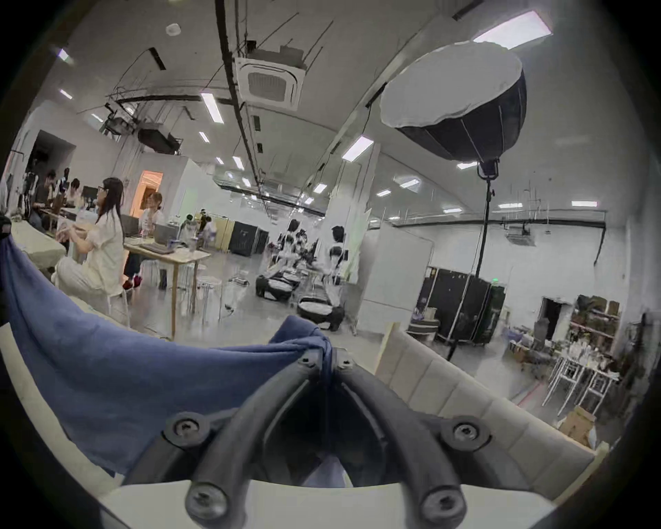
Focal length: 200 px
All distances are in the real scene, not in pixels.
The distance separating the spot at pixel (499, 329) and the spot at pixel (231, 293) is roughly 6.34m.
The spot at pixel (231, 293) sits 3.09m from the camera.
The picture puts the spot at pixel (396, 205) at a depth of 7.61m.
